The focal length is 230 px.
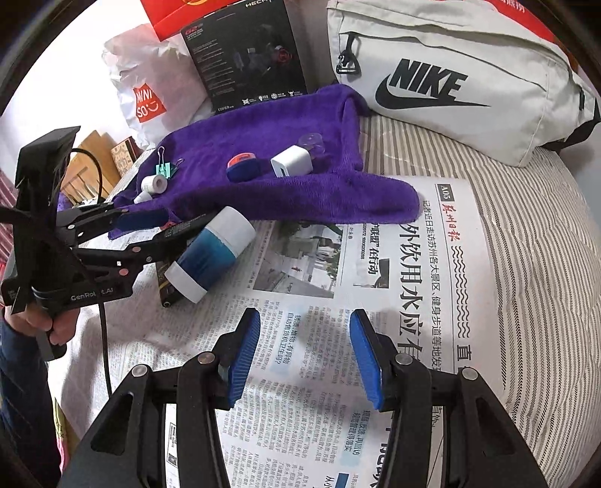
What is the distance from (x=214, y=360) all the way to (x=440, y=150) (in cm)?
28.7

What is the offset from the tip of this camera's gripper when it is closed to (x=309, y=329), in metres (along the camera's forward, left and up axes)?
(0.013, -0.001, -0.010)

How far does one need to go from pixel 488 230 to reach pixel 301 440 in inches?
8.16

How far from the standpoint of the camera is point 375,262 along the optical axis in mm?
157

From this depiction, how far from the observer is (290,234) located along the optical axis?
189 millimetres

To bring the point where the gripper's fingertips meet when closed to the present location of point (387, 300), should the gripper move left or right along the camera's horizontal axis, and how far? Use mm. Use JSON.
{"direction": "right", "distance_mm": 52}

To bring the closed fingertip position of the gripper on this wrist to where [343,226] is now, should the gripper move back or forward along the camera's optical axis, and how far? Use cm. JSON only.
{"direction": "forward", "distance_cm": 5.1}

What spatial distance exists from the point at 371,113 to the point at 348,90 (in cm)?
5.1

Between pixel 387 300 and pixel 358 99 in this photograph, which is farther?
pixel 358 99

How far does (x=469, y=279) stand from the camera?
0.426 feet

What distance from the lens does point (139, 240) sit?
23.9cm

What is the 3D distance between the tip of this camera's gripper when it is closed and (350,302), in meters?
0.03

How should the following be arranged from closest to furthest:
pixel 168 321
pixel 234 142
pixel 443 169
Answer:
pixel 168 321, pixel 443 169, pixel 234 142

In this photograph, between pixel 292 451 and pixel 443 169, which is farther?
pixel 443 169

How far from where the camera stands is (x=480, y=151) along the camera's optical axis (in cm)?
20.3

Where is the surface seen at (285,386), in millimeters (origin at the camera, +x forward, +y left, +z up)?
(120, 12, -77)

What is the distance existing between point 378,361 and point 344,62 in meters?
0.33

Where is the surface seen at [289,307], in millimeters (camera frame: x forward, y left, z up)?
(154, 11, -35)

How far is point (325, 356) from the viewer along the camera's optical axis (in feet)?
0.42

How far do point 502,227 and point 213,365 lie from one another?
0.751 ft

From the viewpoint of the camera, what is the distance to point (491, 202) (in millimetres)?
163

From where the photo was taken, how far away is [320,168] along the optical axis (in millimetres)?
220

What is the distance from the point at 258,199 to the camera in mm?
183

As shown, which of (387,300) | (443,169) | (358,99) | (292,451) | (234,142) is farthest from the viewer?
(234,142)

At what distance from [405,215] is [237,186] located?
137mm

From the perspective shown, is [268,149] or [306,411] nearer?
[306,411]

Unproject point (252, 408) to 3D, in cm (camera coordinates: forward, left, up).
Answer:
(11.5, 3.2, -9.2)
